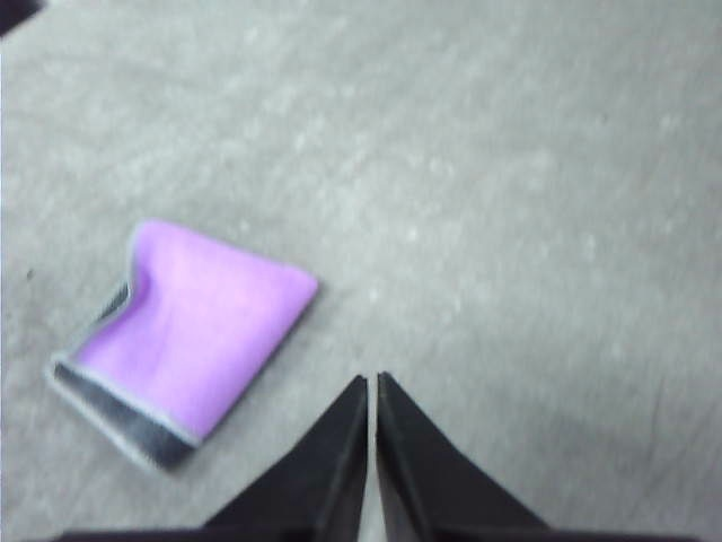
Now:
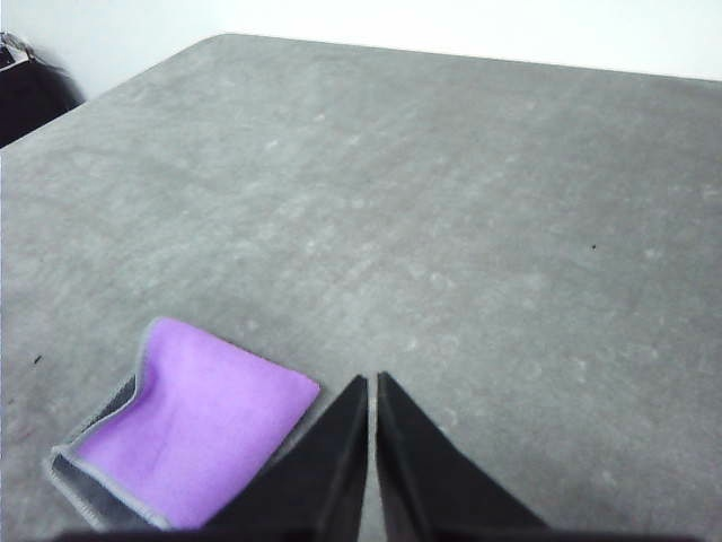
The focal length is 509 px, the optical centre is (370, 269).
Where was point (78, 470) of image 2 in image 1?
[80, 377]
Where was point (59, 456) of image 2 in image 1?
[59, 365]
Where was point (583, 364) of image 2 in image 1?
[592, 241]
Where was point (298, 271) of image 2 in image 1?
[288, 168]
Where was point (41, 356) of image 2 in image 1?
[32, 271]
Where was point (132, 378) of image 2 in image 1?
[124, 284]
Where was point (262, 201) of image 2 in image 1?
[245, 97]
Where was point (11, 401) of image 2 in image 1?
[9, 316]
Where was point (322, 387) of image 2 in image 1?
[319, 283]
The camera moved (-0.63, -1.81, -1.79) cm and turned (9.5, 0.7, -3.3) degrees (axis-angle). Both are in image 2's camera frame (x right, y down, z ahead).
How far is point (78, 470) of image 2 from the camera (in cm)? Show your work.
Match in image 1: (80, 377)
Lens distortion: small
With the camera's turn undone = (80, 377) rotated by (-9.5, -0.7, 3.3) degrees = (49, 452)
Parallax in x = 49 − 78 = -29 px
Pixels from centre = 49 − 370 = -321 px
Depth = (focal length × move right − pixels from centre × move ahead) / parallax = (509 × (-0.63) − (-321) × (-1.79)) / (-29) = (-320.67 − 574.59) / (-29) = -895.26 / (-29) = 30.9 cm
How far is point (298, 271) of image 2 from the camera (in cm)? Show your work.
Match in image 1: (288, 168)
Lens distortion: small
With the camera's turn undone = (288, 168) rotated by (-9.5, -0.7, 3.3) degrees = (287, 249)
Parallax in y = 249 − 271 = -22 px
Pixels from centre = 249 − 269 = -20 px
Depth = (focal length × move down − pixels from centre × move ahead) / parallax = (509 × (-1.81) − (-20) × (-1.79)) / (-22) = (-921.29 − 35.8) / (-22) = -957.09 / (-22) = 43.5 cm
